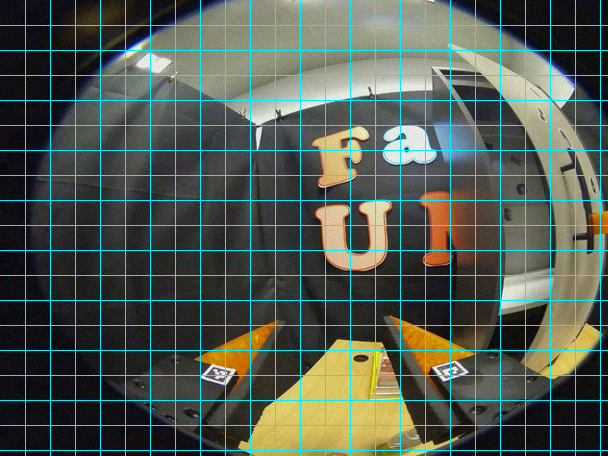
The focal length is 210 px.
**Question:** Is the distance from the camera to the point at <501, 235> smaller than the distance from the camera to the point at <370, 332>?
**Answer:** Yes.

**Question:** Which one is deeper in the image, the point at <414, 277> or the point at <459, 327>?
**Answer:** point at <414, 277>

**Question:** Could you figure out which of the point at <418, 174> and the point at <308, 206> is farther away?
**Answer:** point at <308, 206>

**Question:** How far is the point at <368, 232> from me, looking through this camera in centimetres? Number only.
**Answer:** 75.6

